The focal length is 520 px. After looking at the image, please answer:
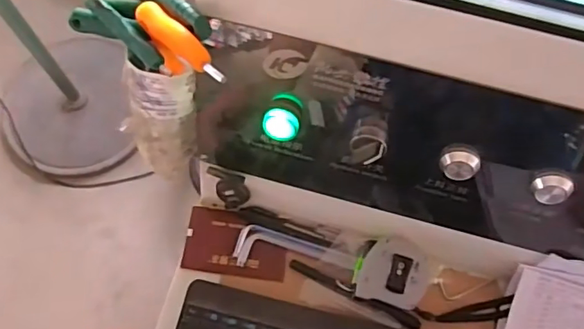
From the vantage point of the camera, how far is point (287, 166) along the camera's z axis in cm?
47.1

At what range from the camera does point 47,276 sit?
130.8cm

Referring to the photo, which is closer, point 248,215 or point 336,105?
point 336,105

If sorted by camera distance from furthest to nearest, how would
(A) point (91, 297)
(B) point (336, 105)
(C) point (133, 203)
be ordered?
(C) point (133, 203) > (A) point (91, 297) > (B) point (336, 105)

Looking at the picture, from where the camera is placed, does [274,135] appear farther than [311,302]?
No

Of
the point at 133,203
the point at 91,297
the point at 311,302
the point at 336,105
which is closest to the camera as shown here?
the point at 336,105

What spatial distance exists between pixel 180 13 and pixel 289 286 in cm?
28.4

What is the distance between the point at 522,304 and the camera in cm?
48.9

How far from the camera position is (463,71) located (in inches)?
13.82

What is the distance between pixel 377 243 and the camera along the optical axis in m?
0.491

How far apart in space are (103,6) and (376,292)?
1.094ft

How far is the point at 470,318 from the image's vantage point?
50.5cm

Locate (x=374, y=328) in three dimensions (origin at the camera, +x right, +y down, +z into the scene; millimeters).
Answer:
(78, 155, 489)

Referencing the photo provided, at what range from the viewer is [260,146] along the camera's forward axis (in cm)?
46.1

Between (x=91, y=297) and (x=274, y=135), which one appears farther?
(x=91, y=297)

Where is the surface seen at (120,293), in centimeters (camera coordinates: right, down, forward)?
(-45.9, 34.4, 137.8)

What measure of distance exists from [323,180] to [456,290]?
18.2 cm

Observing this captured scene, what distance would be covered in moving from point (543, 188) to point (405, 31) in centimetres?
17.5

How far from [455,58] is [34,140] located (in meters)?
1.469

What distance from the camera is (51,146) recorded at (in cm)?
155.7

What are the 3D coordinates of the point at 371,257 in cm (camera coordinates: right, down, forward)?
(7.5, 8.8, 48.5)

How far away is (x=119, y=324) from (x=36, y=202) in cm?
39.2

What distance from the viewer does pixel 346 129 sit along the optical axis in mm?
425
